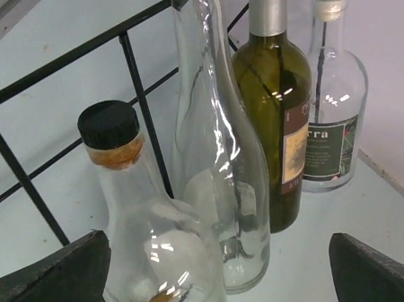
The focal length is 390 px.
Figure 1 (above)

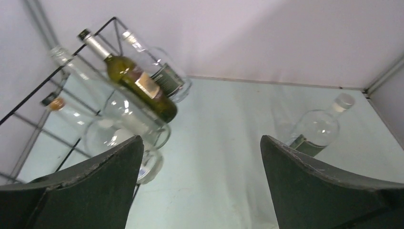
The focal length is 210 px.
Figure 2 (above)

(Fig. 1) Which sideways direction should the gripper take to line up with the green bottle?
right
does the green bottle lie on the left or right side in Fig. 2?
left
